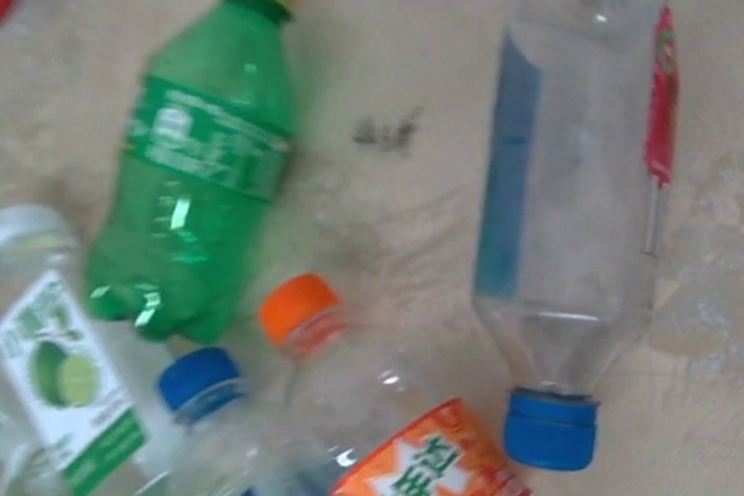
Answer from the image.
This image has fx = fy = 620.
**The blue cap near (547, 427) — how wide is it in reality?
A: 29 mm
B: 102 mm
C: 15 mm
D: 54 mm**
A

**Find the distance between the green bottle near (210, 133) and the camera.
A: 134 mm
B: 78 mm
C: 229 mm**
C

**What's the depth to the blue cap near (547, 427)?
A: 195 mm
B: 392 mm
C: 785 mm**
A

